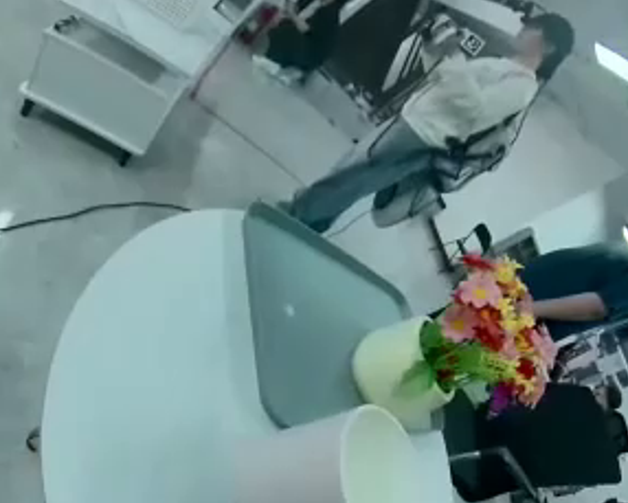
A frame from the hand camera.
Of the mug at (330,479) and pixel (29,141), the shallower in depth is the mug at (330,479).
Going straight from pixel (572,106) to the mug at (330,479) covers 538.7 centimetres.
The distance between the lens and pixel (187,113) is 167.1 centimetres.
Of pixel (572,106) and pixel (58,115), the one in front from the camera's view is pixel (58,115).
